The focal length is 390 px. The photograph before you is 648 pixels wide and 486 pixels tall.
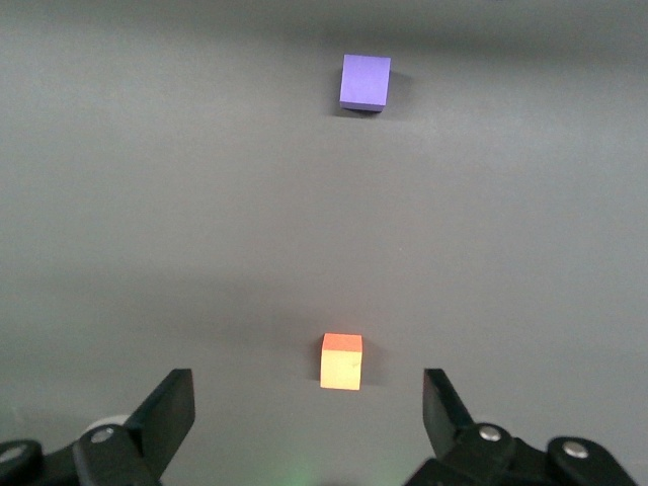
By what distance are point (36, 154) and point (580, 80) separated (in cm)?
82.6

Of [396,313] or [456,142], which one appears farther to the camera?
[396,313]

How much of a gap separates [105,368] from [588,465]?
755 mm

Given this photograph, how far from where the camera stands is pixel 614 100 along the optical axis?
1.798 ft

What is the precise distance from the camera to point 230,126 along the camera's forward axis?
1.933 feet

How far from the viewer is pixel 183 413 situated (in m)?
0.15

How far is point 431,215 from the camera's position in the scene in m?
0.59

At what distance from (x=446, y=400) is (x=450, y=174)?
1.653ft

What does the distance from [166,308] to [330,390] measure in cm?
30.6

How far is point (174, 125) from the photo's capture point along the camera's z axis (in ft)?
1.95

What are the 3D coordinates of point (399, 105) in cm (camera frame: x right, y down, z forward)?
(10.6, -20.2, 56.8)

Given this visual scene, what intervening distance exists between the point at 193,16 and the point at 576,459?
0.66 m

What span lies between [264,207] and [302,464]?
0.46m

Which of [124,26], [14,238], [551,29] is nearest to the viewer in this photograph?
[551,29]

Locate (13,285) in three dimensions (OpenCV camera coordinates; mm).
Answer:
(-533, 69, 661)

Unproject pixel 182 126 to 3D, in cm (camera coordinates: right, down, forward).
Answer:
(-21.9, -18.0, 59.4)

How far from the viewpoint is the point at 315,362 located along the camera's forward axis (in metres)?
0.65

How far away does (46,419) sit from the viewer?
70.5 cm

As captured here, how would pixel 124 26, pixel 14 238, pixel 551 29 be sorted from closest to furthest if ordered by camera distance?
pixel 551 29 < pixel 124 26 < pixel 14 238

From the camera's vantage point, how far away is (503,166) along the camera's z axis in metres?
0.57

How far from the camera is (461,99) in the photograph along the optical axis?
56.1 centimetres

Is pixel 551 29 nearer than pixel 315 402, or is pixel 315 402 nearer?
pixel 551 29

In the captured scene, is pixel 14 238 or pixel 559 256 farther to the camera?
pixel 14 238
